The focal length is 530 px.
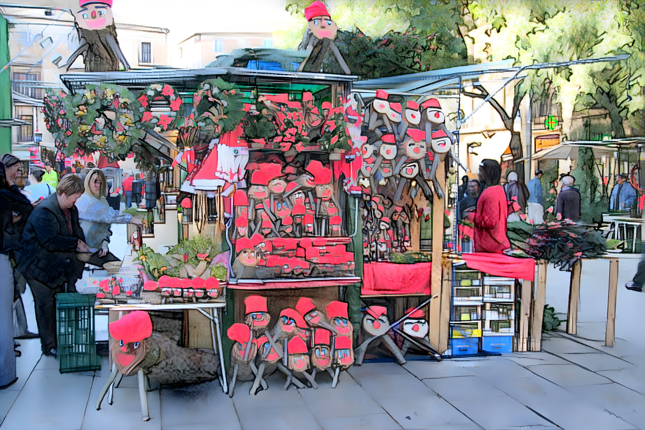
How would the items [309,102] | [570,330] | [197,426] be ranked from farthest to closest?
[570,330] → [309,102] → [197,426]

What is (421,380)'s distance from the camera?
500 cm

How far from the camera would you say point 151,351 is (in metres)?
4.27

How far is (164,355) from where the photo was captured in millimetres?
4508

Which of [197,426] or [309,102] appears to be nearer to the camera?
[197,426]

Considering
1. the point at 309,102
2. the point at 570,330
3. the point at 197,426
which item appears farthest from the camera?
the point at 570,330

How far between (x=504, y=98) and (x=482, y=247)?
1570mm

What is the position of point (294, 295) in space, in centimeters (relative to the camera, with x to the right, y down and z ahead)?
(-27, 76, 502)

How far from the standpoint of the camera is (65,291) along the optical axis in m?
4.77

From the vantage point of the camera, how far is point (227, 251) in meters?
4.82

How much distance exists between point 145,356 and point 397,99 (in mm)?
3341

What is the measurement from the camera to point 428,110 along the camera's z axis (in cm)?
527

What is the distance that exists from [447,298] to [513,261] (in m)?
0.78

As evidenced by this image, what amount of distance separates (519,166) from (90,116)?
4.18m

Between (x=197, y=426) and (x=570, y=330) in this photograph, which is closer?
(x=197, y=426)

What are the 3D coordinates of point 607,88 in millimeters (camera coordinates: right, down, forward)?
(3022, -1342, 5637)

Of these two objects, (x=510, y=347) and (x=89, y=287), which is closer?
(x=89, y=287)

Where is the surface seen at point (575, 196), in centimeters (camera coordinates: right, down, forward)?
(269, -20, 566)

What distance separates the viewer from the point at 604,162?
5.70 m

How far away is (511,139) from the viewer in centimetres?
558

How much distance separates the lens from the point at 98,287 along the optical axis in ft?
14.7

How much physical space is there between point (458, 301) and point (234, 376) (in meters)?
2.39

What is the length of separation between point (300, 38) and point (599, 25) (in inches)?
126
